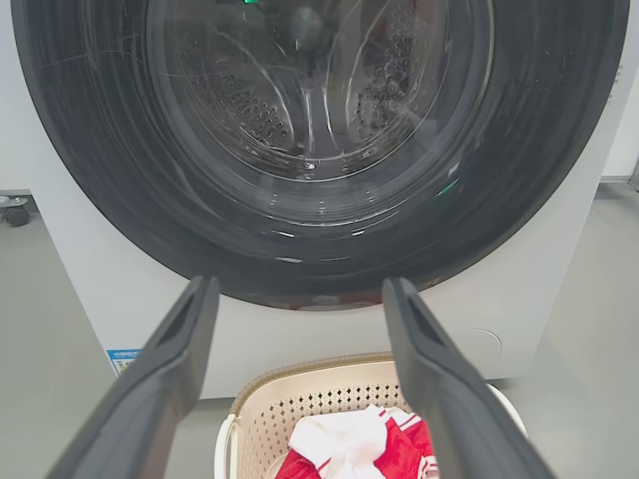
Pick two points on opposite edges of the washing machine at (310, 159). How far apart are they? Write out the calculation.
Real size: about 54.0 cm
Edges: (20, 159), (604, 159)
Size in the image = 604 - 20 = 584 px
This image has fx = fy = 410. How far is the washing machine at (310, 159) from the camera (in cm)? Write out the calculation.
Distance from the camera = focal length * real size / size in the image = 410 * 54.0 / 584 = 37.9 cm
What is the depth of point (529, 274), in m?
0.469
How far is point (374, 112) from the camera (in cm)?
40.0
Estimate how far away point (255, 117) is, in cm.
39.8
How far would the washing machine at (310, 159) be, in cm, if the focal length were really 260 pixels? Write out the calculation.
Distance from the camera = focal length * real size / size in the image = 260 * 54.0 / 584 = 24.0 cm
